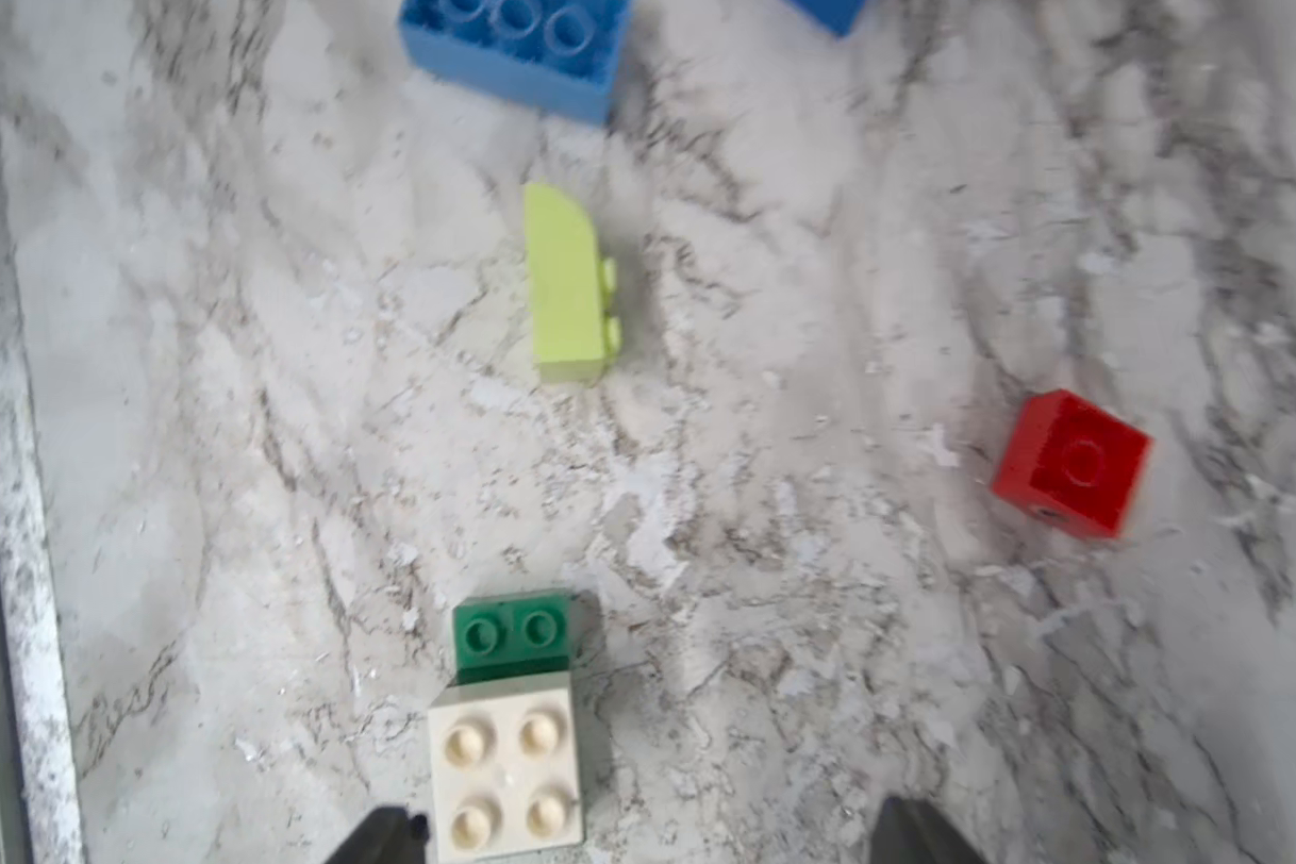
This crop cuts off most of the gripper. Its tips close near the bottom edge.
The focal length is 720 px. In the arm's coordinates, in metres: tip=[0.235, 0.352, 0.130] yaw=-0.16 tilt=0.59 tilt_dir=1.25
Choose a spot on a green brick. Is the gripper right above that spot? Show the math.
Green brick: at (510, 631)
Going straight down, the gripper lands at: (590, 675)
Gap right in the image ≈ -0.023 m
Gap up in the image ≈ 0.015 m
Image right, in the arm's axes = (cos(yaw), sin(yaw)) = (cos(-0.16), sin(-0.16)) = (0.987, -0.159)
Image up, in the arm's axes = (-sin(yaw), cos(yaw)) = (0.159, 0.987)
Move = gap right × image right + gap up × image up = -0.023 × (0.987, -0.159) + 0.015 × (0.159, 0.987) = (-0.020, 0.018) m
Target = tip + move = (0.235, 0.352) + (-0.020, 0.018) = (0.215, 0.370) m
Distance to move = √((-0.020)² + 0.018²) = 0.027 m
Lined up (within 0.02 m)? 0.027 ≥ 0.02, so no
